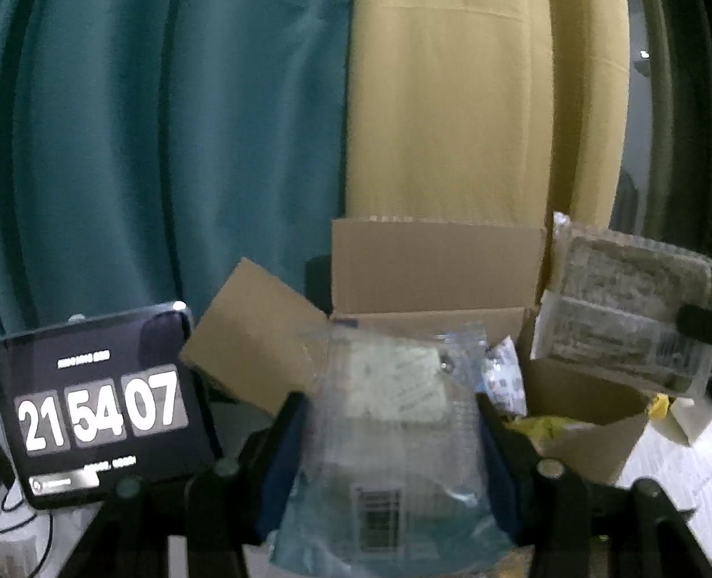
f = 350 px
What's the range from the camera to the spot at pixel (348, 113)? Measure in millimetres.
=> About 345 millimetres.
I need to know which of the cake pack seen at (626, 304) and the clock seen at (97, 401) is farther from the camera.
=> The clock is the farther one.
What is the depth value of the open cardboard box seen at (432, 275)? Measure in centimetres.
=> Close to 39.1 centimetres.
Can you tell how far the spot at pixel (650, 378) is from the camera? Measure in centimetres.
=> I'd say 14.3 centimetres.
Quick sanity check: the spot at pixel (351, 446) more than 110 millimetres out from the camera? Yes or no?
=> No.
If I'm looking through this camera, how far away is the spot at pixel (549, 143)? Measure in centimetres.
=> Looks like 38.5 centimetres.
